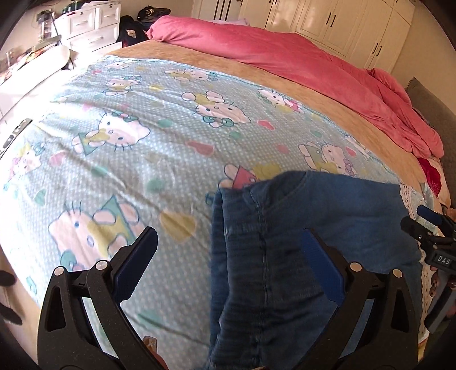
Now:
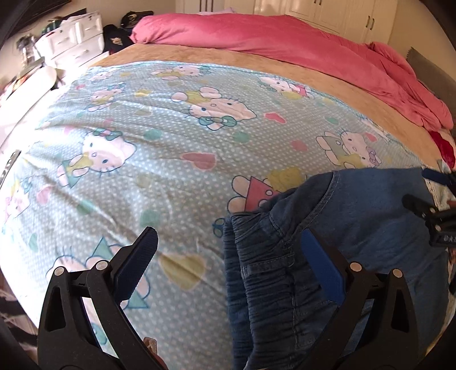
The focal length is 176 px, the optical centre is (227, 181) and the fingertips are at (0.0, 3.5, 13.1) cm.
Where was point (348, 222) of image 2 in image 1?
[317, 212]
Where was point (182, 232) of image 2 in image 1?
[181, 198]
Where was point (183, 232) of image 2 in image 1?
[182, 198]
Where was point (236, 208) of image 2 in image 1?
[225, 186]
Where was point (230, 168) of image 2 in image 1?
[224, 157]
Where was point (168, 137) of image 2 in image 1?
[176, 127]
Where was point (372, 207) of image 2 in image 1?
[340, 204]
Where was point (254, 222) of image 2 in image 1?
[238, 195]
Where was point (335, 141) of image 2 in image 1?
[316, 150]
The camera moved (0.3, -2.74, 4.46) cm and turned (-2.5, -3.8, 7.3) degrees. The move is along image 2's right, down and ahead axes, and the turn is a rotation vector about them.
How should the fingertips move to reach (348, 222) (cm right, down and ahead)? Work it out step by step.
In image 1: (317, 212)
Lens distortion: too large to triangulate
Depth ~ 13.6 cm
Right of the camera ~ 11.6 cm
Down from the camera ~ 3.9 cm
From the fingertips = (right, down, depth) - fingertips = (11.6, 3.9, 13.6) - (0.0, 3.5, 13.1) = (11.6, 0.4, 0.5) cm
Between the fingers? no
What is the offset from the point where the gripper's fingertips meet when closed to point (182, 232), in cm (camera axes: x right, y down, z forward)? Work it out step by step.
In image 1: (181, 198)
Lens distortion: small
Corrected for the turn = (181, 198) rotated by (2.5, 3.8, -7.3) degrees = (195, 195)
Disparity in y = 195 - 232 = -37 px
Pixels from centre = 195 - 181 = 14 px
Depth = (focal length * move down - pixels from centre * move ahead) / disparity = (176 * (-2.74) - 14 * 4.46) / (-37) = (-482.24 - 62.44) / (-37) = -544.68 / (-37) = 14.7 cm
Right of the camera ~ -4.0 cm
Down from the camera ~ 4.5 cm
From the fingertips = (right, down, depth) - fingertips = (-4.0, 4.5, 14.7) - (0.0, 3.5, 13.1) = (-4.0, 1.0, 1.6) cm
Between the fingers? maybe
